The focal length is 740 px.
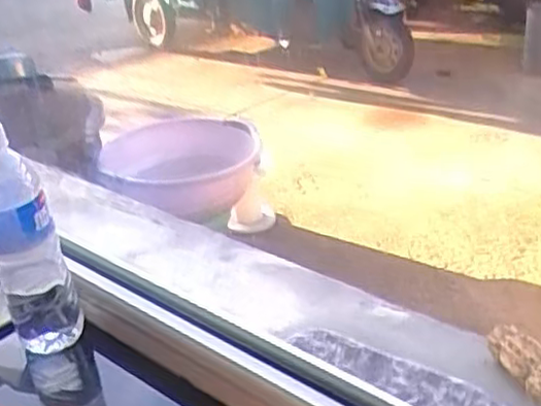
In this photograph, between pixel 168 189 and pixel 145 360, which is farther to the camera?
pixel 168 189

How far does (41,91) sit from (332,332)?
175.7cm

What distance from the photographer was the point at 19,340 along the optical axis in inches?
28.15

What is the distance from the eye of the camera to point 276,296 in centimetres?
76.9

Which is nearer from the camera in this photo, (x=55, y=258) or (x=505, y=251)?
(x=55, y=258)

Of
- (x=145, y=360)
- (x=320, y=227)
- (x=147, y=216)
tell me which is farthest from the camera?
(x=320, y=227)

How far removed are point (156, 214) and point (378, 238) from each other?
142.5 cm

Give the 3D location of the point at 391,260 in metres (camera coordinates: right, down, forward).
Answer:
(0.383, 0.182, 2.341)

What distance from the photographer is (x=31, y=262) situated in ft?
2.259

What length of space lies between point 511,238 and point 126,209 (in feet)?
5.203

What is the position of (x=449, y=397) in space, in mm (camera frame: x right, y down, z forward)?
(143, 155, 589)

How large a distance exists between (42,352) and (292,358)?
269 mm

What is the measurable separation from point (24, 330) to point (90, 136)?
1650 mm

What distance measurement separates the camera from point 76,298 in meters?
0.724

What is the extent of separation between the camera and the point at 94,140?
2308 mm

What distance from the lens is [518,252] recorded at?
7.166ft

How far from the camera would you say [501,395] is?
584mm

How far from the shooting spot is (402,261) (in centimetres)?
231.5

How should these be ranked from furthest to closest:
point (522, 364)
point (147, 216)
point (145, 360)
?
point (147, 216) → point (145, 360) → point (522, 364)

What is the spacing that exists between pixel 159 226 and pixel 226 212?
103.9 centimetres

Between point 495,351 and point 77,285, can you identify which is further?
point 77,285

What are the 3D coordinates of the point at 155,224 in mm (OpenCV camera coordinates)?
(-143, 26, 912)

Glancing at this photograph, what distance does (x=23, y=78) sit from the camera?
215.6cm
